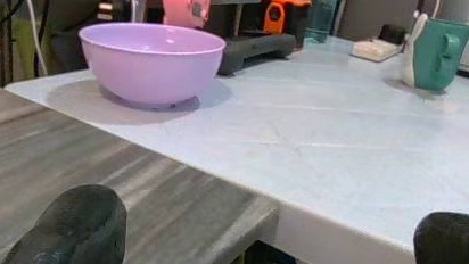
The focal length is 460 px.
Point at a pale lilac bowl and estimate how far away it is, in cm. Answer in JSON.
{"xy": [149, 64], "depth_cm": 41.8}
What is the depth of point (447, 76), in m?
0.66
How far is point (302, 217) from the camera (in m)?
0.33
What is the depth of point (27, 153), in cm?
34.0
